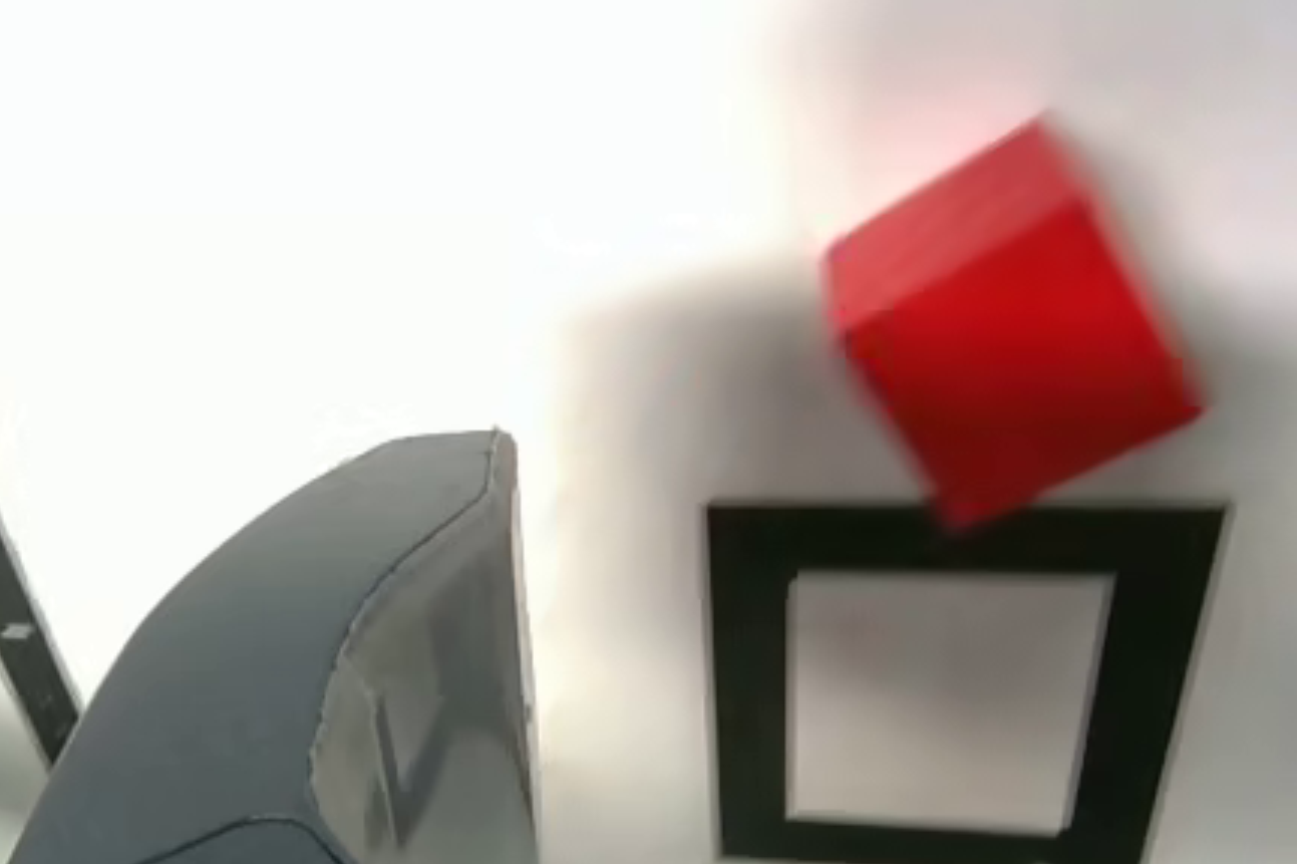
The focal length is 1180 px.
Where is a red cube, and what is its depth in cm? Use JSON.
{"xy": [1009, 320], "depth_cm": 16.6}
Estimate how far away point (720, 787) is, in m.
0.28
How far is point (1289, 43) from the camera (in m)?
0.17
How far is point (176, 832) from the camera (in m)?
0.07
